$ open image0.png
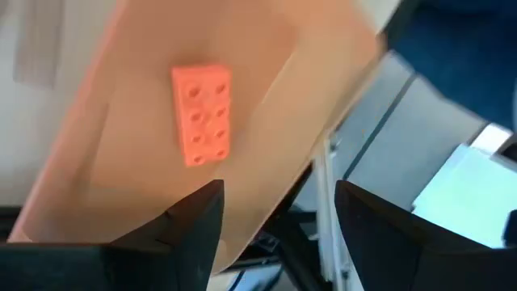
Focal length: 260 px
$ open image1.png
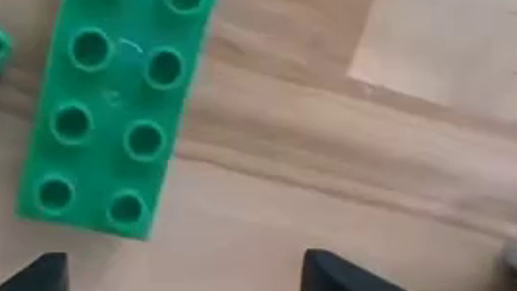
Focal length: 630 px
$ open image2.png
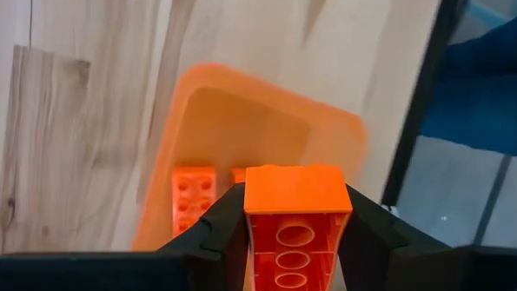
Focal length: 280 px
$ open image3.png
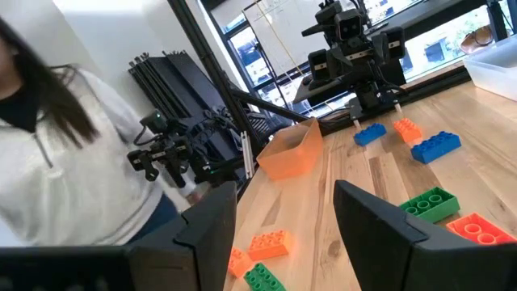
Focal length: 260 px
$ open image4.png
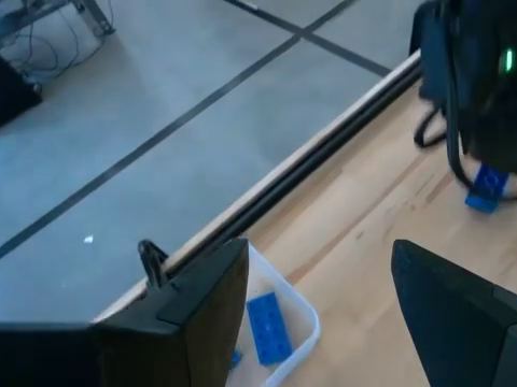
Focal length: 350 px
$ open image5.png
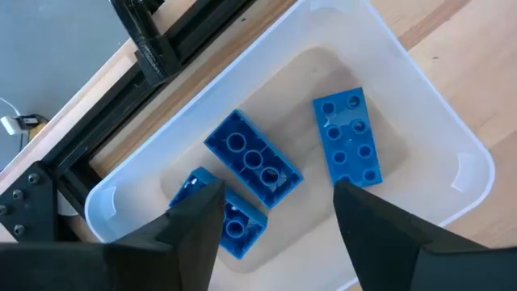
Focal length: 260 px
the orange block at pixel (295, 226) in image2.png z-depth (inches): 3.5
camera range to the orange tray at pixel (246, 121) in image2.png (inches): 9.3
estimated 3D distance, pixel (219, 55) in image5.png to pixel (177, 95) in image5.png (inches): 1.7
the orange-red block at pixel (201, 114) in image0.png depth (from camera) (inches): 6.8
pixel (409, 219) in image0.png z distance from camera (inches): 2.9
